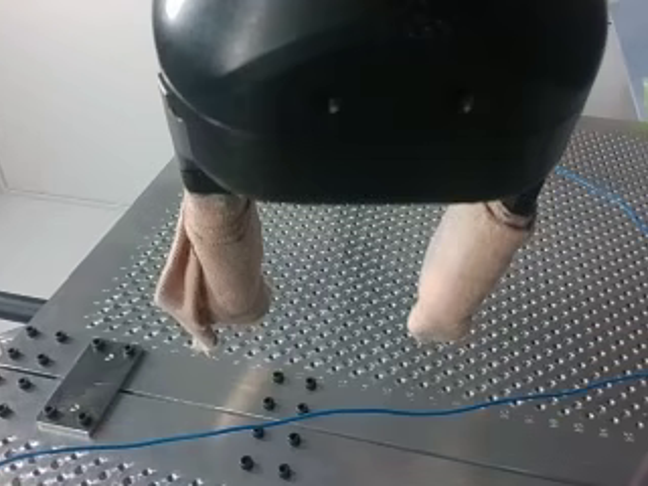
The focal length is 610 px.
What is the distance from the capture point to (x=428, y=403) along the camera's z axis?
0.525m

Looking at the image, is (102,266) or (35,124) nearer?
(102,266)

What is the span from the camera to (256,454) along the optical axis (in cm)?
47.7

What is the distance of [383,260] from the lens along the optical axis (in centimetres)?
70.2

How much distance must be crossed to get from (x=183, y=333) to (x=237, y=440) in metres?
0.139

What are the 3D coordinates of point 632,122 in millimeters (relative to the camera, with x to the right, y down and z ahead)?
(509, -198, 1037)

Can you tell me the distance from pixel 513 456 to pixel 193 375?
27.5 centimetres

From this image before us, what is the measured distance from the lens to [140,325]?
1.940ft

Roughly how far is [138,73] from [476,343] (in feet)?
4.708

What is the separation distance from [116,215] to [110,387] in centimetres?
159.1

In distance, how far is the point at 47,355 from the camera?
555 mm

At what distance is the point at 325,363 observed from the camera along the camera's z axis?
0.560m

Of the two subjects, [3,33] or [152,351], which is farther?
[3,33]

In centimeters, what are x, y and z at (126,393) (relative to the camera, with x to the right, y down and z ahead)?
(-16.9, 12.9, 52.1)

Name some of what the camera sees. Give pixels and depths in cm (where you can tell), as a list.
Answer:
- perforated plate [351,252]: 71.1 cm
- thin blue cable [401,412]

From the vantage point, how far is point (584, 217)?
0.791m

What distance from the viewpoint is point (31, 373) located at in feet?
1.766
